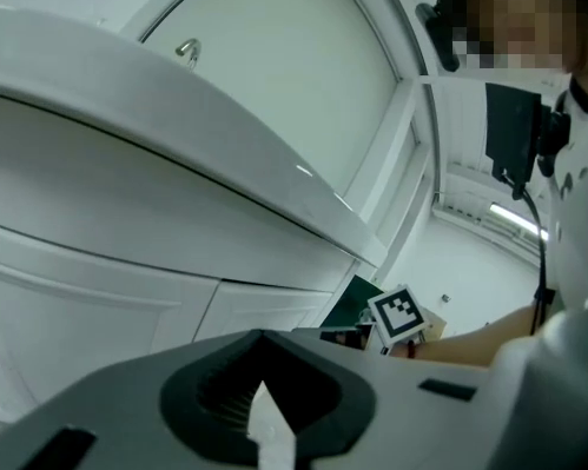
Does the point at (415, 282) sit beyond the 100cm mark from the camera? yes
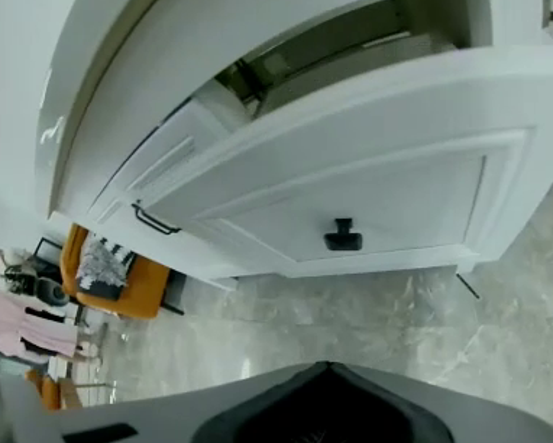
Does the point at (164, 333) sit beyond the 240cm mark from the camera? no
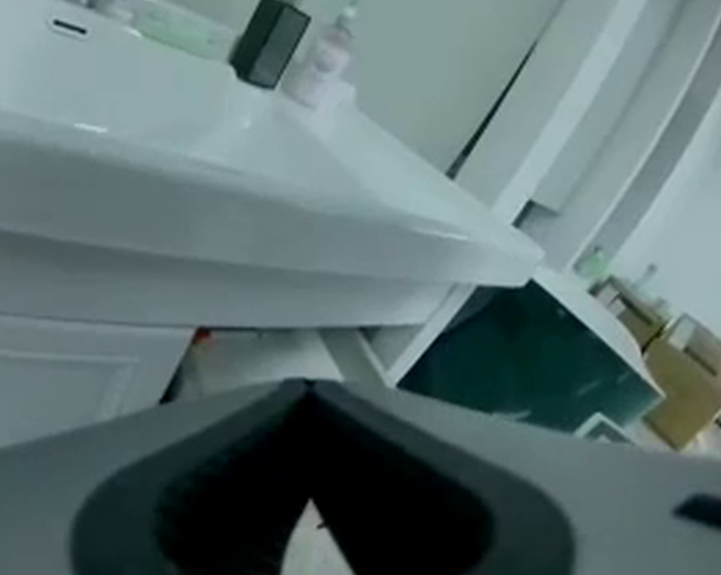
Does the point at (218, 323) sit beyond the 59cm mark from the camera? no
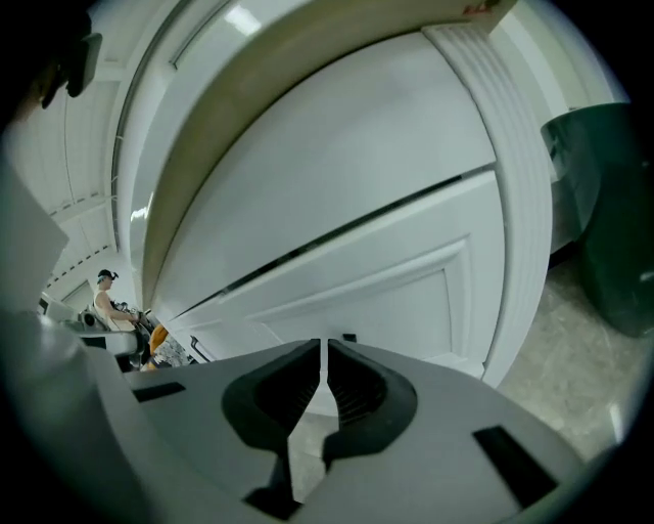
Does the point at (402, 252) sit beyond the 20cm mark from the camera? no
